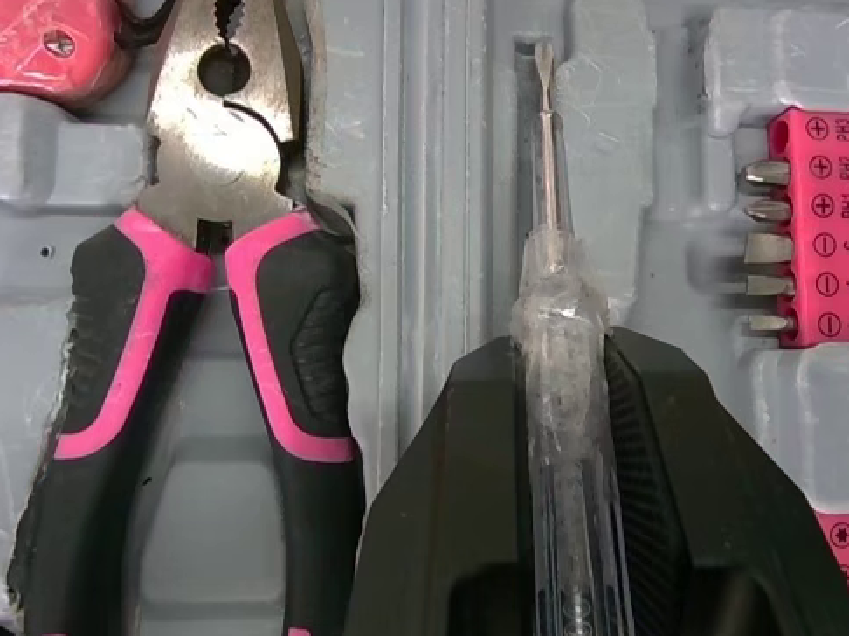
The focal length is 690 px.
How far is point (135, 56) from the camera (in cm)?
12.6
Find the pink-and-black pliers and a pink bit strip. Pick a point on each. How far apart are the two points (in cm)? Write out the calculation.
Pink-and-black pliers: at (226, 88), depth ≈ 12.0 cm
Pink bit strip: at (175, 269), depth ≈ 11.1 cm
Gap across the image ≈ 3.3 cm
Depth gap = 12.0 - 11.1 = 0.9 cm
Straight-line distance = √(gap across the image² + depth gap²) = √(3.3² + 0.9²) = 3.4 cm
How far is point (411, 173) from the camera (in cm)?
11.4
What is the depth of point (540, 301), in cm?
9.8
